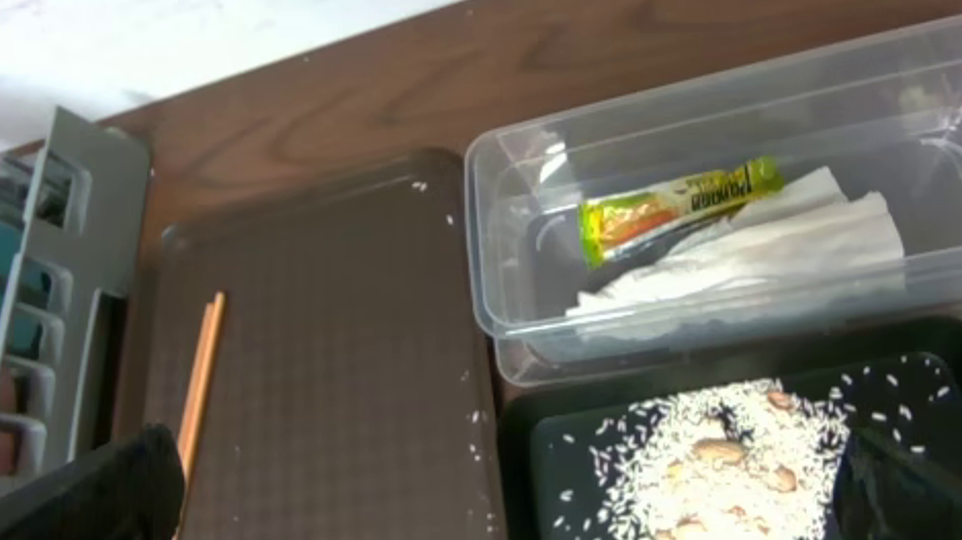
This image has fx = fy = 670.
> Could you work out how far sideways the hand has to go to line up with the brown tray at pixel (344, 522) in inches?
left 4.0
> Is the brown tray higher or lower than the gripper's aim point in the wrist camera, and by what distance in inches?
down 10.8
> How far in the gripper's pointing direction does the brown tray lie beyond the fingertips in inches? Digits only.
9.7
